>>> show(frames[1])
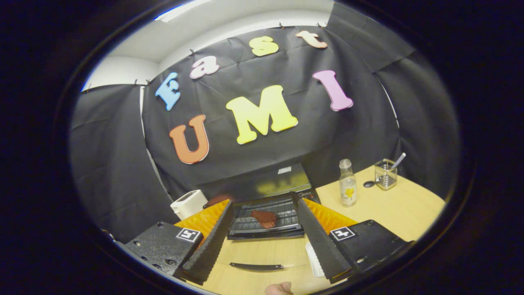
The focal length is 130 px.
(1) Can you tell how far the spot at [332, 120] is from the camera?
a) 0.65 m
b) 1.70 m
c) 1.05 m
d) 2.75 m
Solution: a
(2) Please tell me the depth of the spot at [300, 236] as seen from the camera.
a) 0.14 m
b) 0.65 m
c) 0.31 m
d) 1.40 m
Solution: c
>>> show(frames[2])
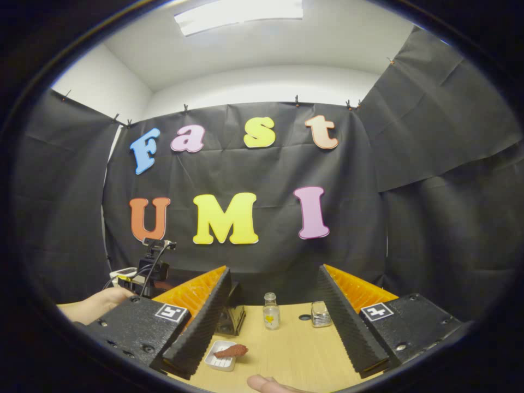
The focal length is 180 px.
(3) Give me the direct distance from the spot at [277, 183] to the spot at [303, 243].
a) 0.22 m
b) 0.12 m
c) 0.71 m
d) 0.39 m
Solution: d
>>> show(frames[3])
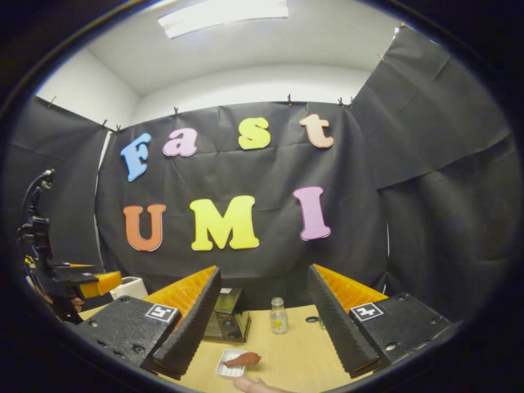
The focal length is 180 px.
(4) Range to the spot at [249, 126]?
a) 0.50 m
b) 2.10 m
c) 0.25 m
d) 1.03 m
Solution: d
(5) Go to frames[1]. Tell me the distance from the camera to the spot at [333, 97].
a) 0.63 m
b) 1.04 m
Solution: a
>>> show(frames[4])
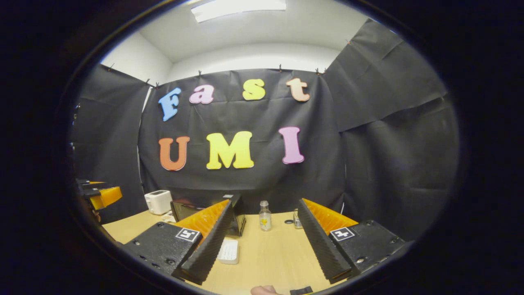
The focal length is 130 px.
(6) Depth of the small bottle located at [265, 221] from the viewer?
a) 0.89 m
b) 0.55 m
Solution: b
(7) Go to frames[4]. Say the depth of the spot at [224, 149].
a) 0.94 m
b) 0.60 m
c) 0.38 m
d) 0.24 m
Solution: a
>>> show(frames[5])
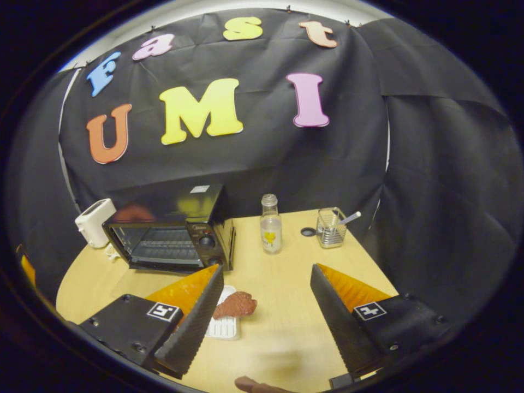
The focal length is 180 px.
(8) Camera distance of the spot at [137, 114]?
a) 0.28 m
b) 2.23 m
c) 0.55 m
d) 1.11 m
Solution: c
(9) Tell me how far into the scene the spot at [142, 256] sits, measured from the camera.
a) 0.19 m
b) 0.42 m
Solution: b
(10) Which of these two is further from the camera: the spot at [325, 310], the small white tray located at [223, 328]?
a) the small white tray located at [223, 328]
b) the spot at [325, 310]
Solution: a
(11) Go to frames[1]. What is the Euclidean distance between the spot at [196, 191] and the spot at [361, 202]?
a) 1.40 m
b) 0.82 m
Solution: b
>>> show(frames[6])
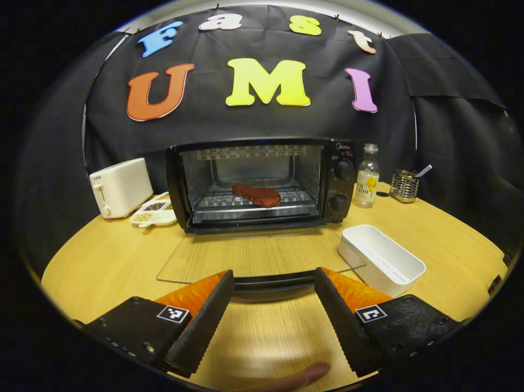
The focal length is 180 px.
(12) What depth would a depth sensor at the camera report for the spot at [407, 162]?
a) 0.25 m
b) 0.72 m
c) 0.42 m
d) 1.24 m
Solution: b
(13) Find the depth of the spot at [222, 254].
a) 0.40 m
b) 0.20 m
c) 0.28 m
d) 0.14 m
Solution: c
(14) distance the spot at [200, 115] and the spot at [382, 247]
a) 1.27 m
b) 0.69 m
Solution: b
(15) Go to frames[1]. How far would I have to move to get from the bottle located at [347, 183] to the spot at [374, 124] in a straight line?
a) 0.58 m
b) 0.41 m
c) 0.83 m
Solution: a
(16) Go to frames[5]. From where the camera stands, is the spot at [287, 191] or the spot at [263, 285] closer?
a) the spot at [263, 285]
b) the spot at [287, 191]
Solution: a
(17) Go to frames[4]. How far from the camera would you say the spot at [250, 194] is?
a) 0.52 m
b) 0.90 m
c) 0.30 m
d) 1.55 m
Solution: b
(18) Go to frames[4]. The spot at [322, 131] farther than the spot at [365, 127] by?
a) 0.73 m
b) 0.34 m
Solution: b
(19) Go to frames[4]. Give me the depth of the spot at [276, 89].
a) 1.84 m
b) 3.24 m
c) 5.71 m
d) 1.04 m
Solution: d
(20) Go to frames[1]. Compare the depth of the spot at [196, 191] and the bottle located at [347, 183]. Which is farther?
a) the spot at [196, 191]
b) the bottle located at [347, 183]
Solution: a
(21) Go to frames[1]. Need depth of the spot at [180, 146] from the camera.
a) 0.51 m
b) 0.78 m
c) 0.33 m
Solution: b
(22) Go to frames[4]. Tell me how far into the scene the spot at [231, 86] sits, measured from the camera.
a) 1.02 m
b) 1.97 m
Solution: a
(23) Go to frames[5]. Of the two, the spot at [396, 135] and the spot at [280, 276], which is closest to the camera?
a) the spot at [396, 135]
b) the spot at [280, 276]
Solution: b
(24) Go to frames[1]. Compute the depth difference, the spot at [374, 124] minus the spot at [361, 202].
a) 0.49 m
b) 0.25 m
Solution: b
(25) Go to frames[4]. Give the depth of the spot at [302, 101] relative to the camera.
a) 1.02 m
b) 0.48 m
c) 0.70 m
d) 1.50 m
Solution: a
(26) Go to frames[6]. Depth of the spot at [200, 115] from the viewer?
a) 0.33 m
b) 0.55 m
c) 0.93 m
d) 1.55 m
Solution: b
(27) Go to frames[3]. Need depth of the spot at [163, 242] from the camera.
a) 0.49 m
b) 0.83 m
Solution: b
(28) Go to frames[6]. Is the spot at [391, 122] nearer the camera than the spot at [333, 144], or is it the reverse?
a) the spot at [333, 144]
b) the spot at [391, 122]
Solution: a
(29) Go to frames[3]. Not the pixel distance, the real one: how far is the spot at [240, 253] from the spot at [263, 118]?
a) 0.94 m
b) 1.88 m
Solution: a
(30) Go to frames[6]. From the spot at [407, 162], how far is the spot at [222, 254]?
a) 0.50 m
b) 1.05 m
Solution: b
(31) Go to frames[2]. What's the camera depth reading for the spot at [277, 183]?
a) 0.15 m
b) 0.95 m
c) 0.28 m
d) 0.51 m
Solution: b
